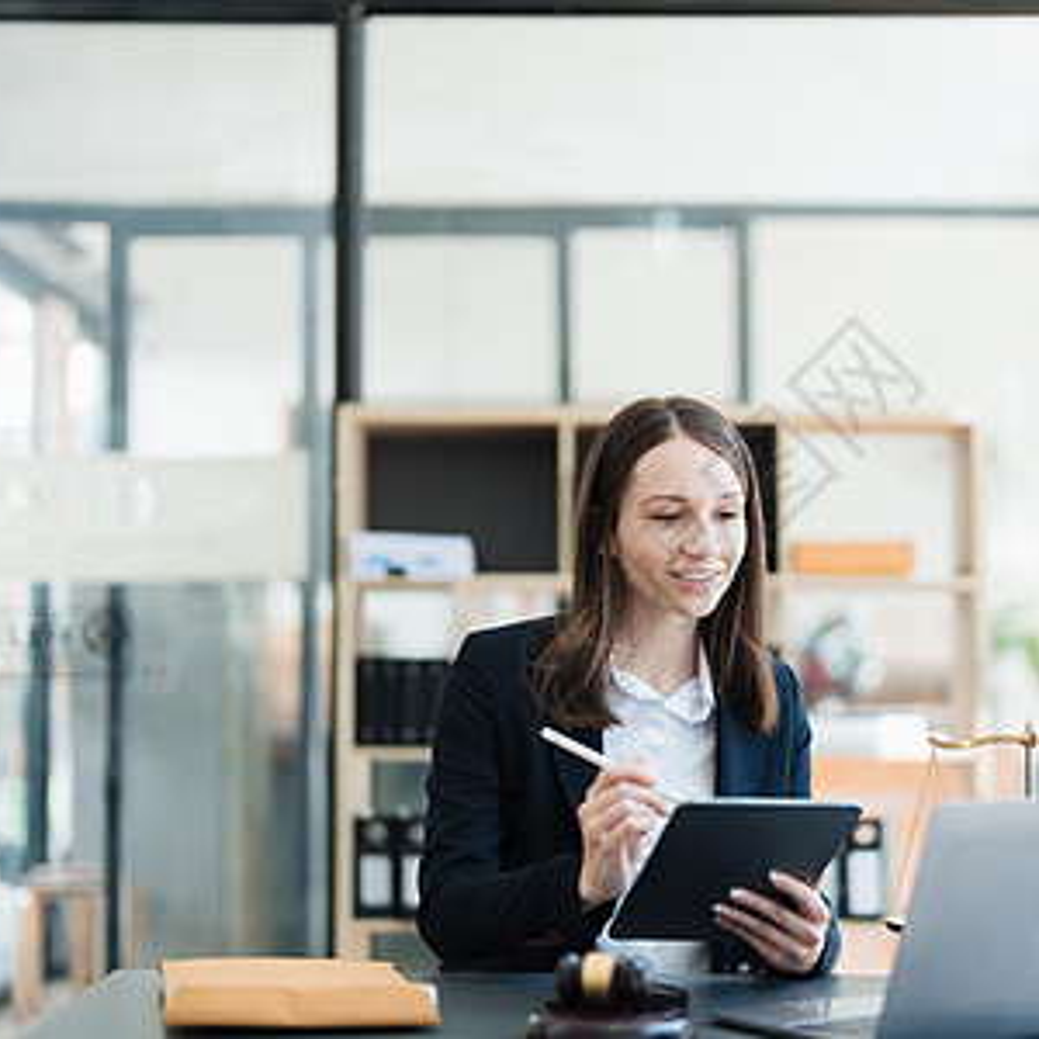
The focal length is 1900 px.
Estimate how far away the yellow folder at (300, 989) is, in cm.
151.8
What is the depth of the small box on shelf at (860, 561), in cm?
410.2
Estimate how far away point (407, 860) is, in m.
4.066
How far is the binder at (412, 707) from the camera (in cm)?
407.0
